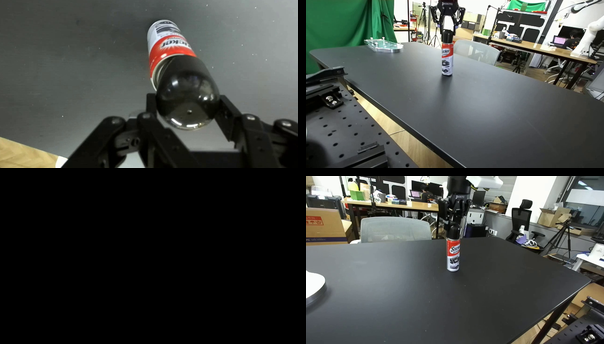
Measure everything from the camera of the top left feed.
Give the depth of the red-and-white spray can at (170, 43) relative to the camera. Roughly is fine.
20 centimeters, roughly.
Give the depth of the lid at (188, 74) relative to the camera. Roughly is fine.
14 centimeters, roughly.
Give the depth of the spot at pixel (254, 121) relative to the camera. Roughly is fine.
12 centimeters, roughly.
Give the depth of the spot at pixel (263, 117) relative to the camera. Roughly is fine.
38 centimeters, roughly.
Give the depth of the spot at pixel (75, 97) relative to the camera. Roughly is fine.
40 centimeters, roughly.
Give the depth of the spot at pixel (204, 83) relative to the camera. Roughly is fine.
14 centimeters, roughly.
